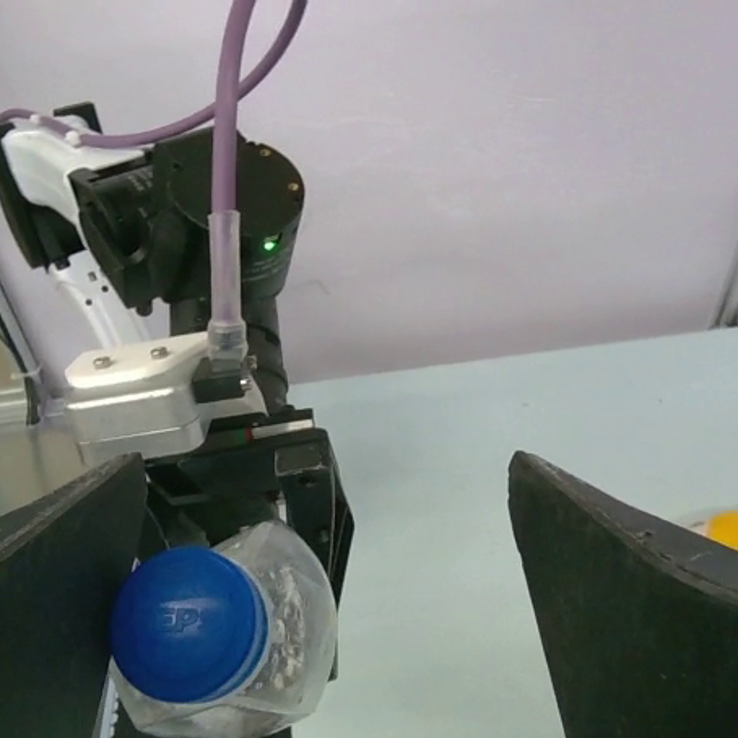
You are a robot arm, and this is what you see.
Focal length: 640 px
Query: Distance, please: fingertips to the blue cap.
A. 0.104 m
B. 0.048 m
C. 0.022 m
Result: B
